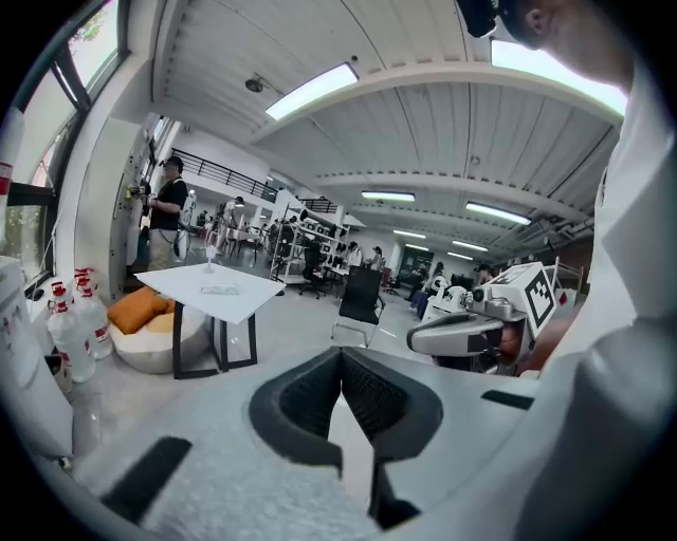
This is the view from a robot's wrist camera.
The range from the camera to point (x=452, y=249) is 5.03m.
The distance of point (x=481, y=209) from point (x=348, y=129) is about 2.66m.
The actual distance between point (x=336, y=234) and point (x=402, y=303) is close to 2.94m.
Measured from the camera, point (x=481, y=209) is 2.23m away.
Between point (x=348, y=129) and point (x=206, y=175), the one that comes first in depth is point (x=348, y=129).
